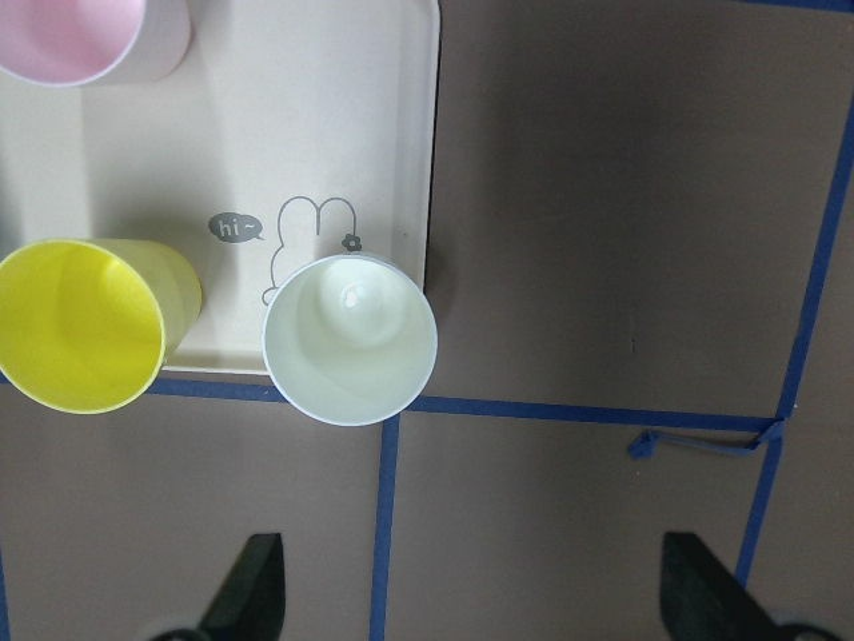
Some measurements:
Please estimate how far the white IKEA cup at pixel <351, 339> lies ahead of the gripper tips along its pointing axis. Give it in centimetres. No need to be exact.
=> 20
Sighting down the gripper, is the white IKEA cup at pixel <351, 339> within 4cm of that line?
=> Nope
